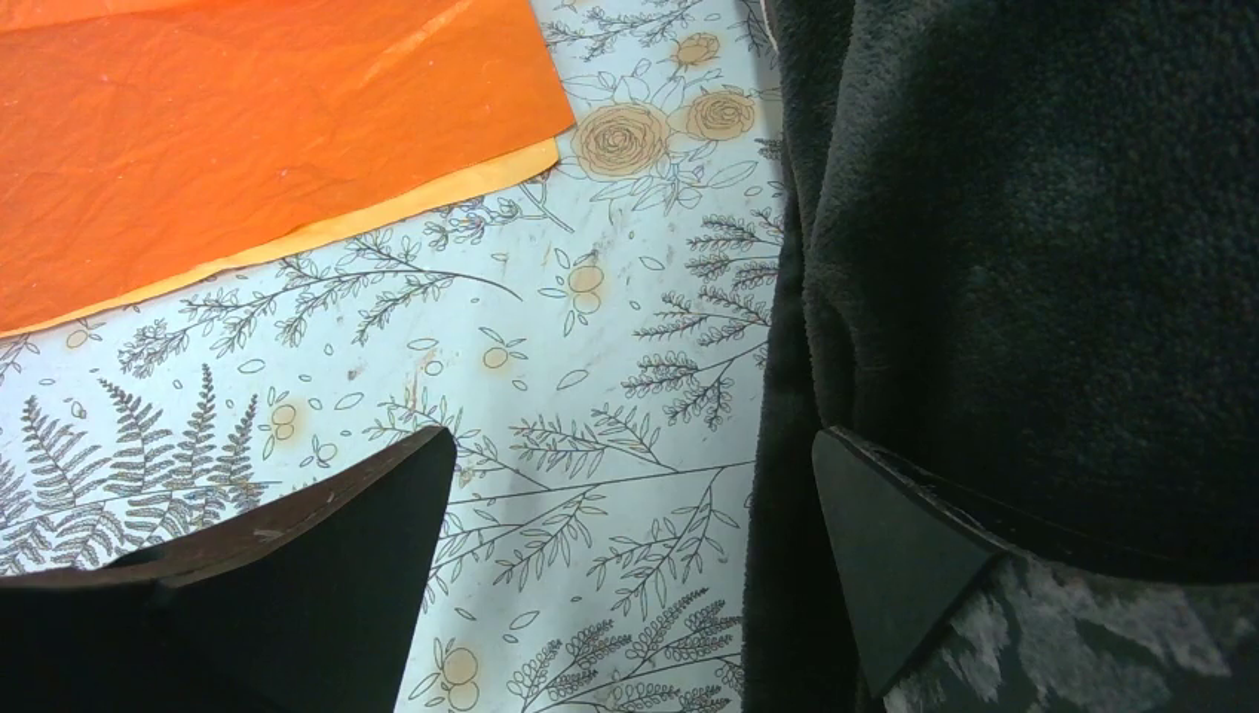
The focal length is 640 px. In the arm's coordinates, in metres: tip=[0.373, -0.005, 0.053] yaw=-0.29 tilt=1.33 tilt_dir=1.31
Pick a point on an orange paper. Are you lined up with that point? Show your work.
Orange paper: at (216, 122)
Spot straight below the gripper: (657, 496)
Error right in the picture ≈ -0.197 m
Error up in the picture ≈ 0.176 m
Picture right, in the arm's axes = (cos(yaw), sin(yaw)) = (cos(-0.29), sin(-0.29)) = (0.958, -0.286)
Picture up, in the arm's axes = (-sin(yaw), cos(yaw)) = (0.286, 0.958)
Move = error right × picture right + error up × picture up = -0.197 × (0.958, -0.286) + 0.176 × (0.286, 0.958) = (-0.138, 0.225) m
New position = tip + move = (0.373, -0.005) + (-0.138, 0.225) = (0.235, 0.220) m
Distance to move = √((-0.138)² + 0.225²) = 0.264 m
Lined up (within 0.02 m)? 0.264 ≥ 0.02, so no
